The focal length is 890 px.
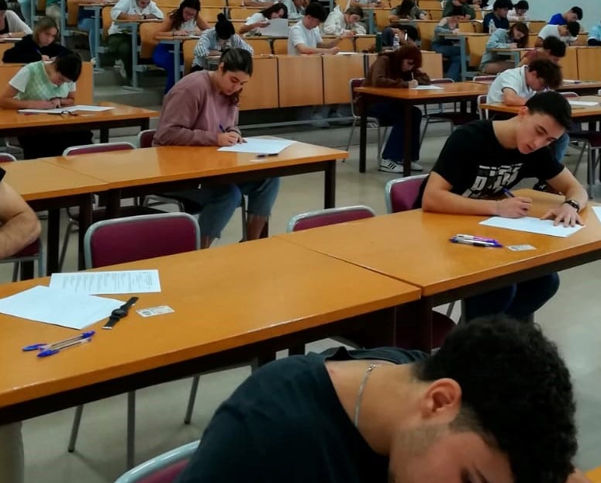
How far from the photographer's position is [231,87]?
4229 millimetres

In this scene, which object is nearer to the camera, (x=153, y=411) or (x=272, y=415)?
(x=272, y=415)

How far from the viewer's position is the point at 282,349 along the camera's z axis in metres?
2.08

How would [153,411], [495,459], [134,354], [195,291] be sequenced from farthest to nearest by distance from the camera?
[153,411] > [195,291] > [134,354] > [495,459]

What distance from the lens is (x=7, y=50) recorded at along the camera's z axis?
256 inches

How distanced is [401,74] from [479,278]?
5.02 metres

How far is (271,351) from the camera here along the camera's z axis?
2061mm

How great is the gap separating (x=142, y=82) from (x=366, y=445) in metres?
8.84

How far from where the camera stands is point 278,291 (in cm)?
223

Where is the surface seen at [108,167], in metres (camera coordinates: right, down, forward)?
(-0.80, -0.31, 3.74)

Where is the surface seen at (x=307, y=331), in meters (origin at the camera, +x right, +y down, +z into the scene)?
(0.02, 0.21, 2.09)

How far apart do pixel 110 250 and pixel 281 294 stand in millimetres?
781

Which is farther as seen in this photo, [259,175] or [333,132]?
[333,132]

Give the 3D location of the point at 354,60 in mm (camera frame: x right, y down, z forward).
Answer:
(499, -1681, 8317)

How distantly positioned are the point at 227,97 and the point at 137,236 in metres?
1.74

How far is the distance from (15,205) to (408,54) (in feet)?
17.5

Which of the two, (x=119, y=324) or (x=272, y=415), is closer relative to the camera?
(x=272, y=415)

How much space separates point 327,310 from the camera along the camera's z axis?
2097mm

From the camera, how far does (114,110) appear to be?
5.30 meters

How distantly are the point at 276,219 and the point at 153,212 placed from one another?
5.94 ft

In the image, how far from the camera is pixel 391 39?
390 inches

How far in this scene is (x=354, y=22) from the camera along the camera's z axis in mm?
11185

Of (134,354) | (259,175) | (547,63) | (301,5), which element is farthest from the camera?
(301,5)
